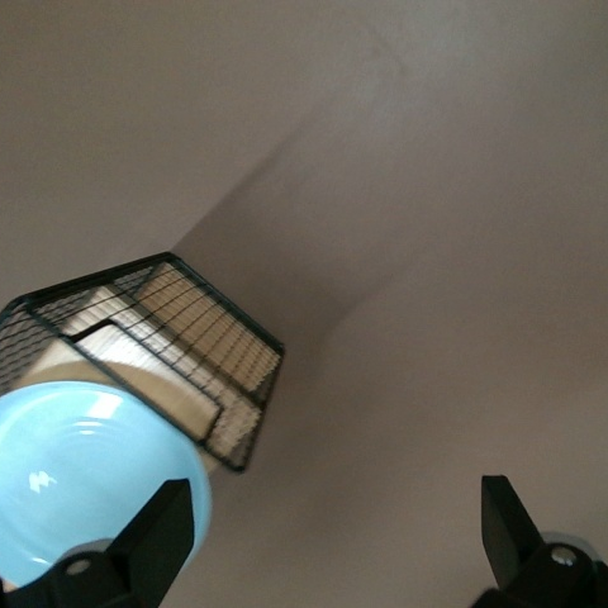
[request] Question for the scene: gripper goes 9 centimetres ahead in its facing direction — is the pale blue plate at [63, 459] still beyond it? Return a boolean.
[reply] True
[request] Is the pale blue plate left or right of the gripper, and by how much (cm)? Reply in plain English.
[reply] Something like 17.3 centimetres to the left.
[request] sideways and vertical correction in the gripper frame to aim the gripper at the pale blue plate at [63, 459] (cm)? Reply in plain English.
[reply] The gripper should go 17.3 centimetres to the left and 4.8 centimetres down.
